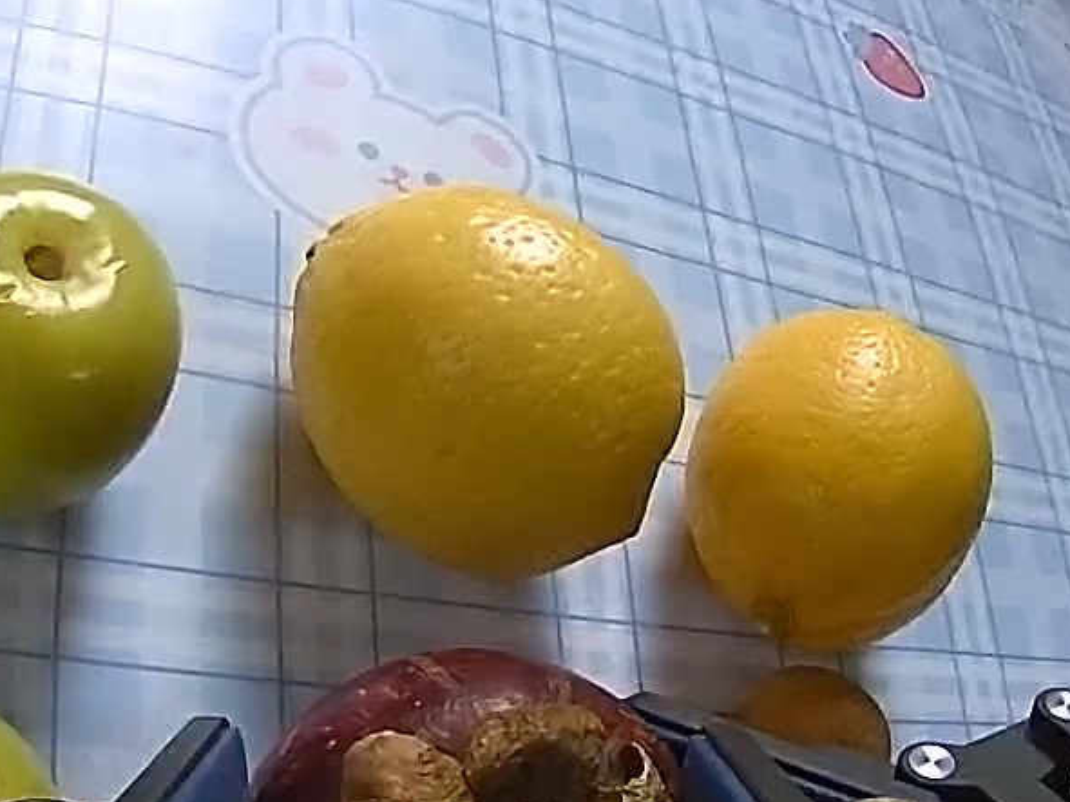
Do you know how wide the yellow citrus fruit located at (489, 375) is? Around 5.9 cm.
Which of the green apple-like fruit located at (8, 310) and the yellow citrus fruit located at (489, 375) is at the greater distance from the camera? The yellow citrus fruit.
